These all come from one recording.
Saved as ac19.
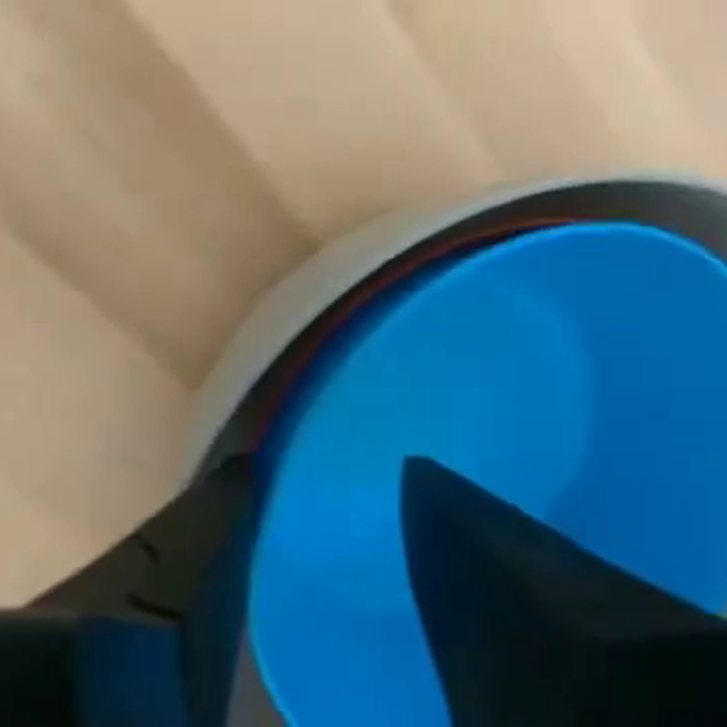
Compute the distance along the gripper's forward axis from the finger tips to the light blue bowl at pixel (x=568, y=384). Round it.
4 centimeters
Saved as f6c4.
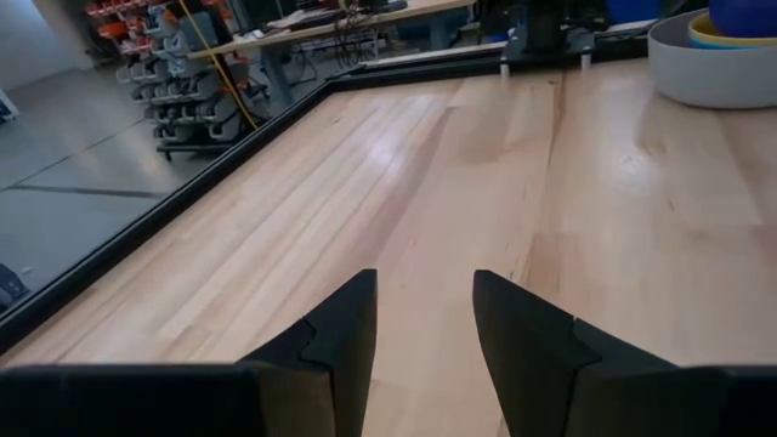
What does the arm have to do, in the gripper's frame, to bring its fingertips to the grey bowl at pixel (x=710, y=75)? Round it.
right 28 centimeters, up 6 centimeters, forward 29 centimeters
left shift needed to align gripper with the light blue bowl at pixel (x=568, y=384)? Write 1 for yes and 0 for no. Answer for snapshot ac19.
0
